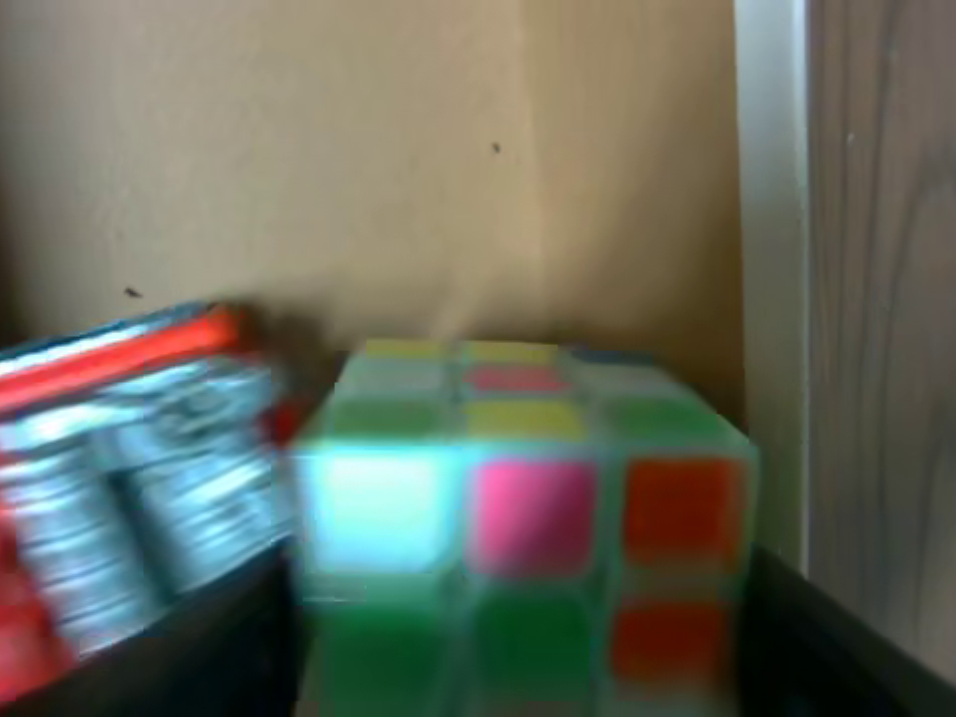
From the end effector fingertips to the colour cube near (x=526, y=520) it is 2.1 centimetres.
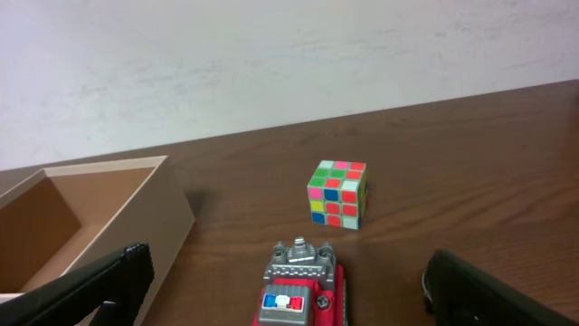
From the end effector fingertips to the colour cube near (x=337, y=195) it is 22.3 centimetres.
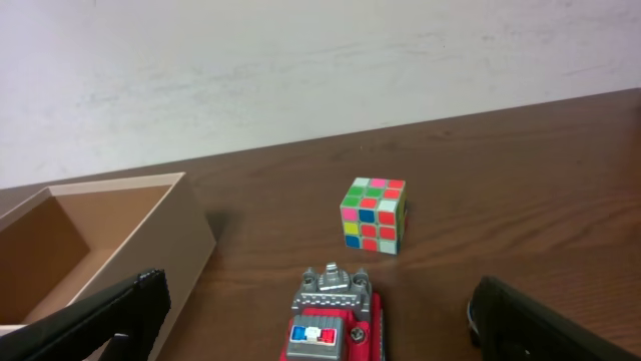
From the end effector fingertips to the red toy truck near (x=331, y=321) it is 10.2 centimetres.
